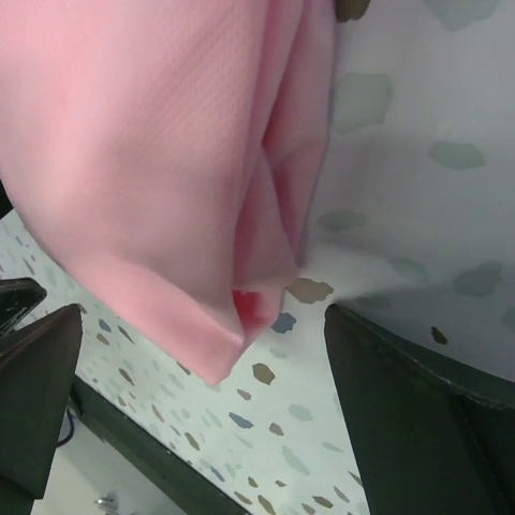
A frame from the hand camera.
forward distance from the gripper tips along the gripper's pointing direction to the pink cloth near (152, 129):
0.013 metres
lateral correction for the pink cloth:
left
